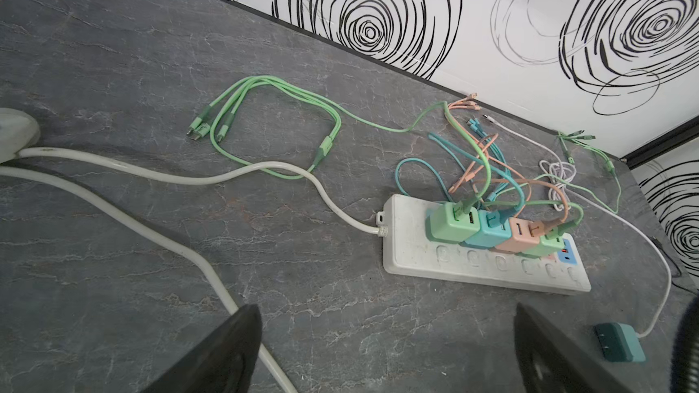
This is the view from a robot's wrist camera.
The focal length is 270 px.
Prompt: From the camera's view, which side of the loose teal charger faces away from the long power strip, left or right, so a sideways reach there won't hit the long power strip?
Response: right

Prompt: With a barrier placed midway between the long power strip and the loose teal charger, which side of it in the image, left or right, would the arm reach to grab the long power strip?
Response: left

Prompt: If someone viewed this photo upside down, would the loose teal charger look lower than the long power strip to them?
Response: no

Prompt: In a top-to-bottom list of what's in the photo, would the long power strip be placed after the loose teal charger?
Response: no

